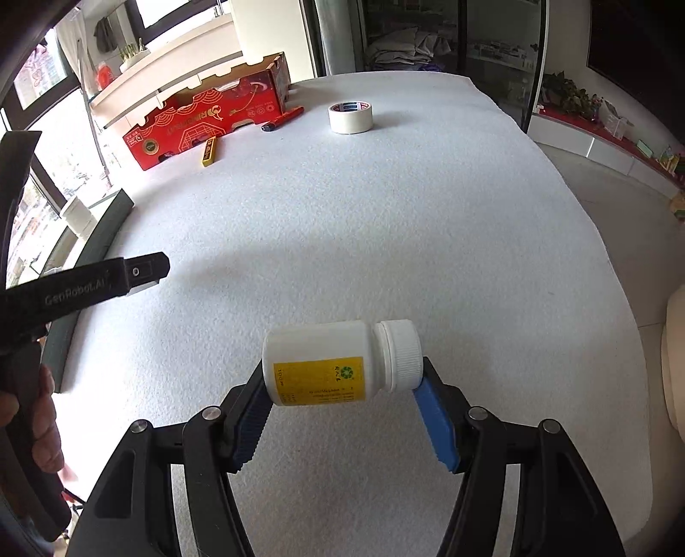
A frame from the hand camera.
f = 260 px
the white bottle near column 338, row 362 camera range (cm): 9.4
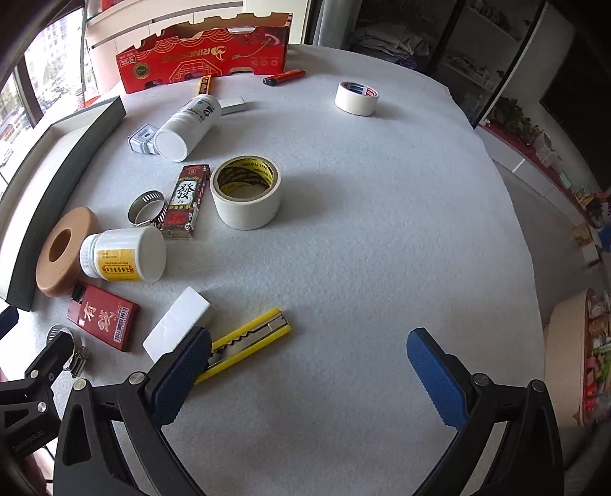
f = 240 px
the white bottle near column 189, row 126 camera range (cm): 15.9
